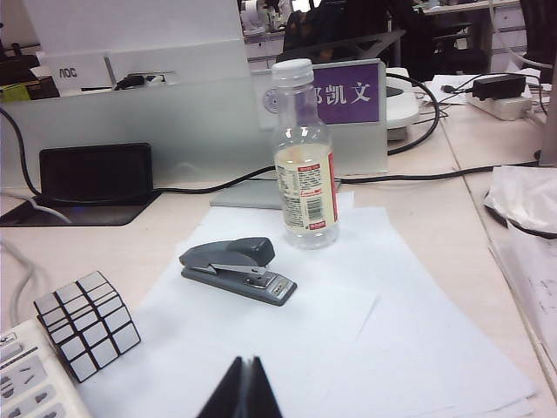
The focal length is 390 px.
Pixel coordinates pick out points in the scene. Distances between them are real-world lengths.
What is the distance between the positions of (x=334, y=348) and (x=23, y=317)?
330mm

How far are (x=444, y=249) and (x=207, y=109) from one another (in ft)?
1.342

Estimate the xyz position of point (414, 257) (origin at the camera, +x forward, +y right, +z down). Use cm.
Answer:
(41.4, 13.7, 5.2)

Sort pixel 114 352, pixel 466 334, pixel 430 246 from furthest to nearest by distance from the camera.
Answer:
1. pixel 430 246
2. pixel 114 352
3. pixel 466 334

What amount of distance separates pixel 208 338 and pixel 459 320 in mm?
215

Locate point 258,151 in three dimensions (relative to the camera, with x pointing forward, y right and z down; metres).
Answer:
(0.641, -0.040, -0.092)

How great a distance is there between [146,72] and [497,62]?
123.59 inches

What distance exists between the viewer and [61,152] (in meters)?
0.701

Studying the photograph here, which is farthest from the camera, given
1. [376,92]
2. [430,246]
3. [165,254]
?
[376,92]

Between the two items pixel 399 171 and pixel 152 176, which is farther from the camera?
pixel 152 176

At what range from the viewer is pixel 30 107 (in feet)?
2.295

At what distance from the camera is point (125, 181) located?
2.202 ft

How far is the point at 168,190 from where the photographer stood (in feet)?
2.188

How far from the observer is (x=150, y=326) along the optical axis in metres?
0.378

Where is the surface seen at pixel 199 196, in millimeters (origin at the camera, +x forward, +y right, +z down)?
(635, -135, -18)

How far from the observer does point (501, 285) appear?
360 mm

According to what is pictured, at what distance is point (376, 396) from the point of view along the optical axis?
280 mm

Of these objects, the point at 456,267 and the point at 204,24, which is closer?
the point at 456,267

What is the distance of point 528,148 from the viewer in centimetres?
61.8

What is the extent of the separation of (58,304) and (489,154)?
0.605 meters

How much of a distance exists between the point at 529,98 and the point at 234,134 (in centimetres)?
55.6

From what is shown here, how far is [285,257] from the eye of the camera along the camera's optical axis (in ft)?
1.470

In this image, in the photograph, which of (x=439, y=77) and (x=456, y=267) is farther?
(x=439, y=77)
